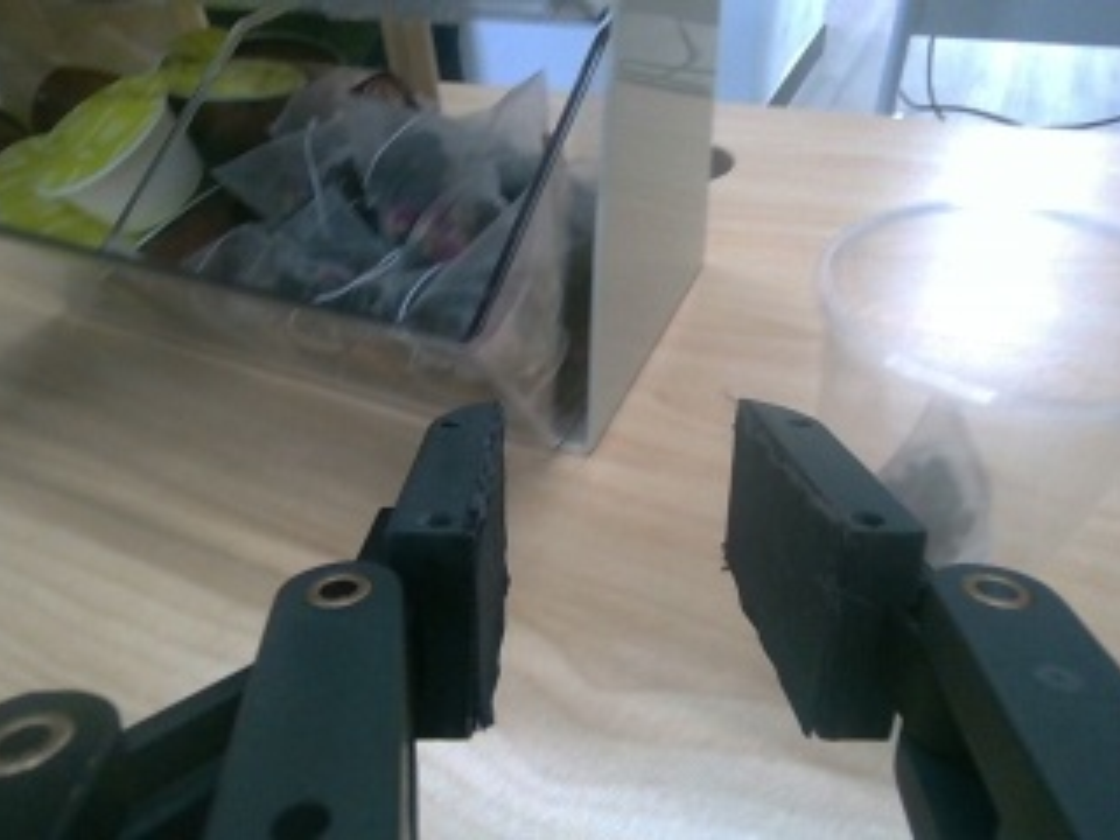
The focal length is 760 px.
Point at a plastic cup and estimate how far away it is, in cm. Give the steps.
Position in the image: (1034, 334)
Edge pixels: (872, 220), (1117, 465)
Size in pixels = √((1117 − 872)² + (465 − 220)²) = 346 px
Real size ≈ 6.7 cm
Distance = focal length × real size ÷ size in pixels = 760 × 6.7 ÷ 346 = 14.7 cm
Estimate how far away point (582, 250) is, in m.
0.225
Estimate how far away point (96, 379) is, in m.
0.302
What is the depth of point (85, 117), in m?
0.254
